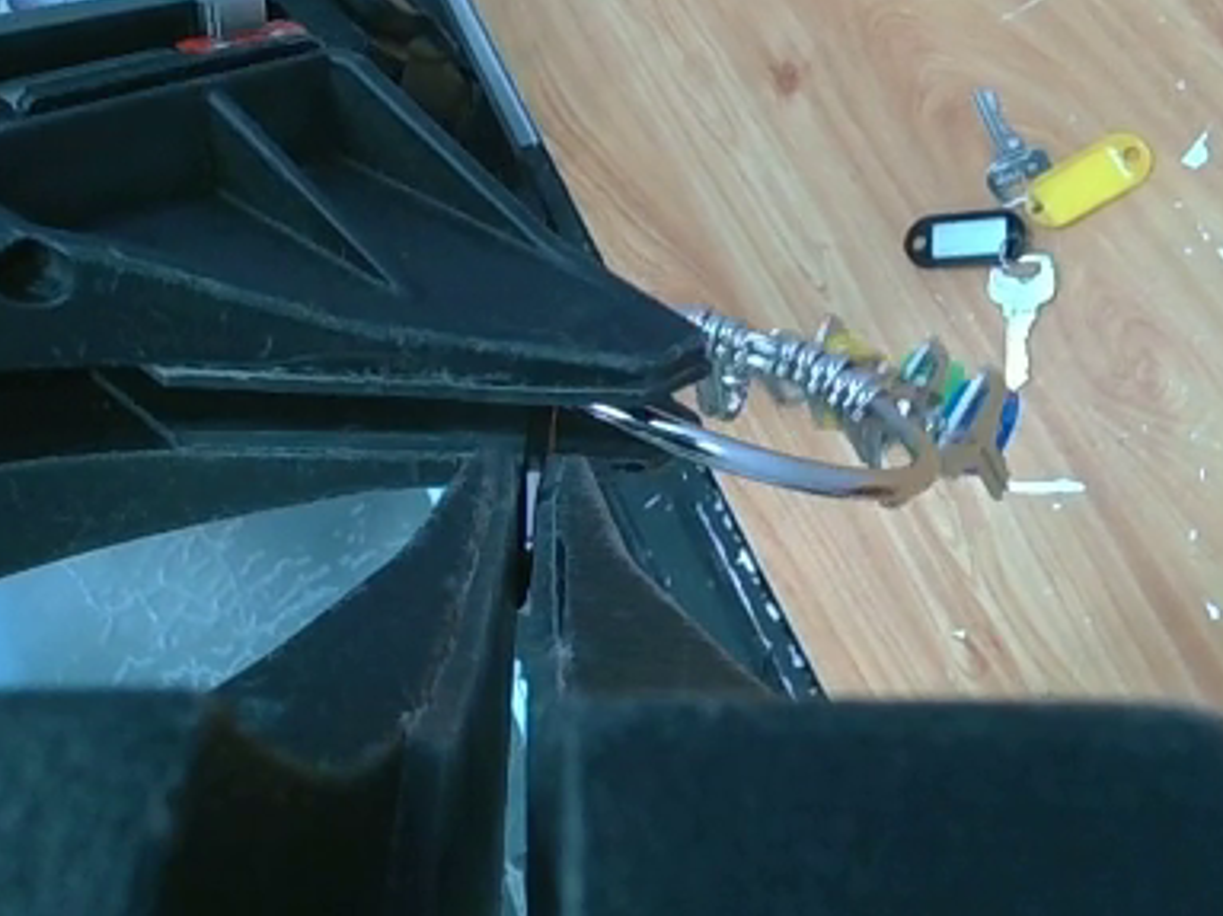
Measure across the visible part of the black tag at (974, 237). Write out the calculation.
Actual span ≈ 4.8 cm
Edge pixels: (904, 242), (1025, 235)
Span in the image = √((1025 − 904)² + (242 − 235)²) = 121 px
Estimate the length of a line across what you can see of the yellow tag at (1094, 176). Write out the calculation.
Actual span ≈ 5.0 cm
Edge pixels: (1028, 215), (1147, 147)
Span in the image = √((1147 − 1028)² + (215 − 147)²) = 137 px
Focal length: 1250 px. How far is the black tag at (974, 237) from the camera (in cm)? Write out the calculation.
Distance = focal length × actual span ÷ span in the image = 1250 × 4.8 ÷ 121 = 49.6 cm
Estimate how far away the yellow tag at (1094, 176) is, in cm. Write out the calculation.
Distance = focal length × actual span ÷ span in the image = 1250 × 5.0 ÷ 137 = 45.6 cm
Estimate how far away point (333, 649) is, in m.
0.09
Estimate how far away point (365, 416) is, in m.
0.16
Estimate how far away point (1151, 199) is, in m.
0.47
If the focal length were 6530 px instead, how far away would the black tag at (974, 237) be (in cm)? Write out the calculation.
Distance = focal length × actual span ÷ span in the image = 6530 × 4.8 ÷ 121 = 259.0 cm
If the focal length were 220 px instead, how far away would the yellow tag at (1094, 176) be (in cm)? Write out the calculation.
Distance = focal length × actual span ÷ span in the image = 220 × 5.0 ÷ 137 = 8.0 cm
